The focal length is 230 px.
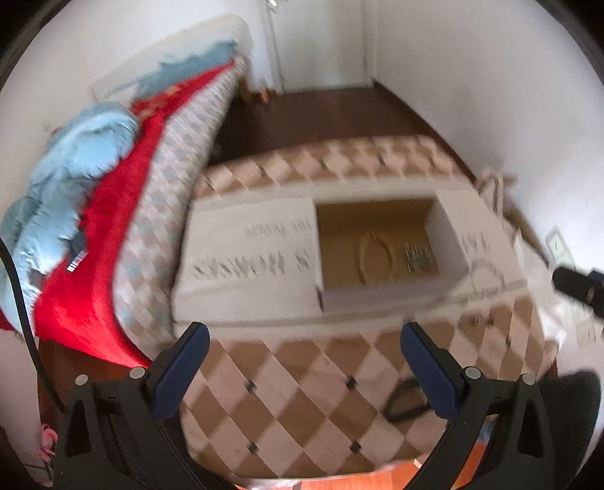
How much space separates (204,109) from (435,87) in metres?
1.27

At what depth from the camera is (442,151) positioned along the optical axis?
44.0cm

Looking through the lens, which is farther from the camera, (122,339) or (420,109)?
(420,109)

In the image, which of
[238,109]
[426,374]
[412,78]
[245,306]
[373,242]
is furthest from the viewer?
[238,109]

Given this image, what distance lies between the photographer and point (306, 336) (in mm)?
271

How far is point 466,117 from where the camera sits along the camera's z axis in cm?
80.2

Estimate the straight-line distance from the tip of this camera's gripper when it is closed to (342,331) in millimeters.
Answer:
158

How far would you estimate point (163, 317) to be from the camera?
0.34 m

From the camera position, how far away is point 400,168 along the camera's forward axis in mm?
412

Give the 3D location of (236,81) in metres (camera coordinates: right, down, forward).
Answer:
(-0.406, -1.057, 1.066)

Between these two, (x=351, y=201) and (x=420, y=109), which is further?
(x=420, y=109)

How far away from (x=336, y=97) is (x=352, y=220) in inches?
73.28

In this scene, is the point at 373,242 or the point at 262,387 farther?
the point at 373,242

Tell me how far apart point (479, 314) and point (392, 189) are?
258mm

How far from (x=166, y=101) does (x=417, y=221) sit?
1.32 meters

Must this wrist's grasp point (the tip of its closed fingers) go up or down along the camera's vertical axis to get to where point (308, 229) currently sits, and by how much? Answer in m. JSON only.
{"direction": "up", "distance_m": 0.075}

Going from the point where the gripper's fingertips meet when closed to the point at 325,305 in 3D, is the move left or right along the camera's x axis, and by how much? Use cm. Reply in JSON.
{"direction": "right", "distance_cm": 2.6}

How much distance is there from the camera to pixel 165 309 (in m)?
0.35

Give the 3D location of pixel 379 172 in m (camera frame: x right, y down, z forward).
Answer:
(0.146, -0.160, 0.409)

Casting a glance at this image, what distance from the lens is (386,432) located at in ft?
0.65

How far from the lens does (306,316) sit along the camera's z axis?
0.931 feet

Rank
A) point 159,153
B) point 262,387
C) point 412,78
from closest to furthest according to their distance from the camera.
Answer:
point 262,387 → point 159,153 → point 412,78

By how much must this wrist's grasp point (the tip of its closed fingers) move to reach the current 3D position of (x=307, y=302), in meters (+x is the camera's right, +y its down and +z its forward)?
(0.004, 0.024, 0.164)

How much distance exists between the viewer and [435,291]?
0.25 metres

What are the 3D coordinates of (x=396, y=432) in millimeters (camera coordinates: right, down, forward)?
(107, 205, 195)

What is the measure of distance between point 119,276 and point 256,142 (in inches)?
50.36

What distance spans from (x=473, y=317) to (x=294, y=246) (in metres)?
0.28
